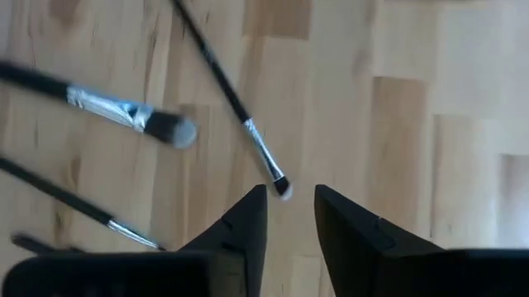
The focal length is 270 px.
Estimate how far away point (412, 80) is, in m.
0.177
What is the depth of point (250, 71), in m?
0.170
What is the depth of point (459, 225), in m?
0.173
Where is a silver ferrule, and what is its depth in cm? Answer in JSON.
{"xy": [129, 112], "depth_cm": 15.4}
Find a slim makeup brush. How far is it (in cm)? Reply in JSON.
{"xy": [64, 196], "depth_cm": 15.5}
